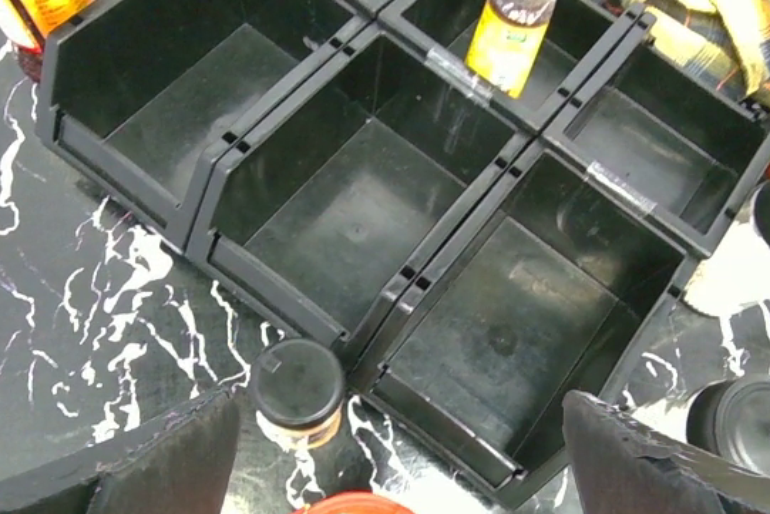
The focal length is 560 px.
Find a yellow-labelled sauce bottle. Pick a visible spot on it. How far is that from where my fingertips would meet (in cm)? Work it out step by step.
Where the fingertips would meet: pixel (404, 405), depth ~ 14.9 cm
Yellow-labelled sauce bottle: pixel (515, 17), depth ~ 30.3 cm
Forward = object depth - fingertip depth = 30.3 - 14.9 = 15.4 cm
Right of the fingertips ~ 5.9 cm
Down from the fingertips ~ -19.2 cm
Straight-line distance = sqrt(forward**2 + right**2 + down**2) = sqrt(15.4**2 + 5.9**2 + (-19.2)**2) = 25.3 cm
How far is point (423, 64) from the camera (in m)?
0.329
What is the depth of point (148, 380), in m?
0.330
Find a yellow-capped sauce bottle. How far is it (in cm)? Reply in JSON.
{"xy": [26, 13], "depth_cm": 30.9}
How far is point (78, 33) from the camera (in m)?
0.303
